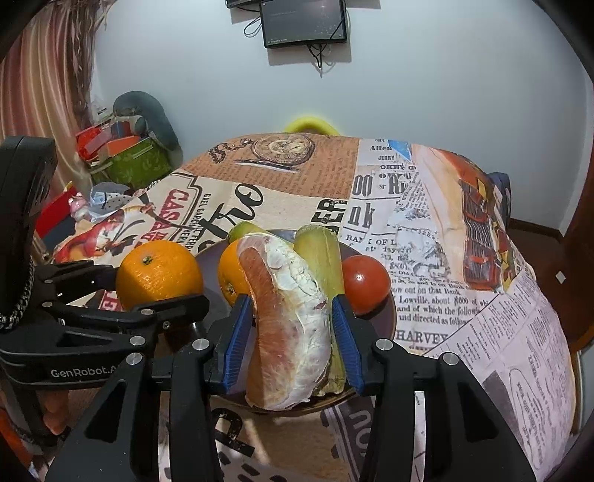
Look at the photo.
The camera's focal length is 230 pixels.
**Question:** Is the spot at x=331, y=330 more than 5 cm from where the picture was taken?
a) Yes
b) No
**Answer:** a

